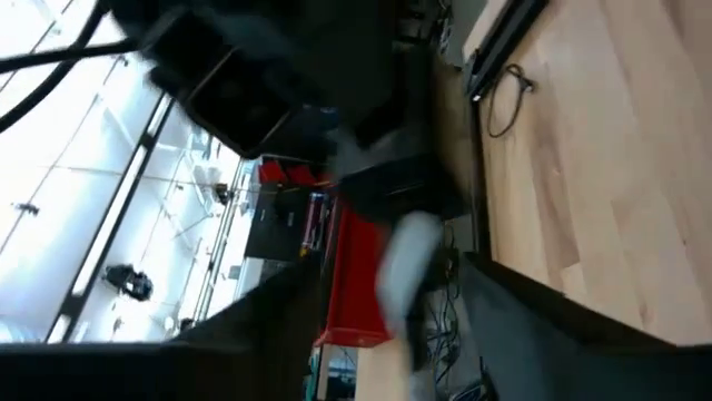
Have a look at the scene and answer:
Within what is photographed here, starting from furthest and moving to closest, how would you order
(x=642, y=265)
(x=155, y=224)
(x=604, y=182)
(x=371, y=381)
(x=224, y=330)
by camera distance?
(x=155, y=224) > (x=371, y=381) > (x=604, y=182) > (x=642, y=265) > (x=224, y=330)

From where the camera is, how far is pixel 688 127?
25.5cm

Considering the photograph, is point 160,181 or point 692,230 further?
point 160,181

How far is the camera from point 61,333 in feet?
6.924

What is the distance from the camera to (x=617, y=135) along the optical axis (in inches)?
12.40

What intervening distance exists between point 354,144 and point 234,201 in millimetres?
4512

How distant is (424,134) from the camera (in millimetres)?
88

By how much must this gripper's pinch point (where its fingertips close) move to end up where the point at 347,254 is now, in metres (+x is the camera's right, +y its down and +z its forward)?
(-0.045, 0.134, 0.989)

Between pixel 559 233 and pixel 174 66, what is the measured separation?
36.8 centimetres

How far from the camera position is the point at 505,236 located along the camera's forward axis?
18.42 inches

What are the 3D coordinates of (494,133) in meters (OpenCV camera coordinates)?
(0.206, -0.108, 0.547)

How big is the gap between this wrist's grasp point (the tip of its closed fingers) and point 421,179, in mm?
31

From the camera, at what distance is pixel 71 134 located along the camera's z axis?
3.042 m

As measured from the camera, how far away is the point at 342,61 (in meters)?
0.100

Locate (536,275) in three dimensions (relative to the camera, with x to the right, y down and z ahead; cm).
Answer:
(19.4, 7.8, 39.2)

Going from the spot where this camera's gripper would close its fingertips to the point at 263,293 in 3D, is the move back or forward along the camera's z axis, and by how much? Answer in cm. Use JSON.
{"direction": "back", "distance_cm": 3.4}

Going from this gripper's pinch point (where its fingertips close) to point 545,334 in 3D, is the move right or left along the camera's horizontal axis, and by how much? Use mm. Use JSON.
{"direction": "right", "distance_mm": 23}

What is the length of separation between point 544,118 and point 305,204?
8.850 feet

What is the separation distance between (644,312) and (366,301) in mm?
841

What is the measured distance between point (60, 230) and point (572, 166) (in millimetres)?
3794

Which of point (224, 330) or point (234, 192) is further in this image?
point (234, 192)

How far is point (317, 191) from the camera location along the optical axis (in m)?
3.128

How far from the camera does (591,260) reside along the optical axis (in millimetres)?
321

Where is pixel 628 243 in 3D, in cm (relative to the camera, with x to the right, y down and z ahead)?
(21.6, 3.2, 28.7)

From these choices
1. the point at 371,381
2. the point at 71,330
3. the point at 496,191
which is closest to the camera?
the point at 496,191

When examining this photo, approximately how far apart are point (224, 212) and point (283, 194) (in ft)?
5.337

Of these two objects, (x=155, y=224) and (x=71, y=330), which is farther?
(x=155, y=224)
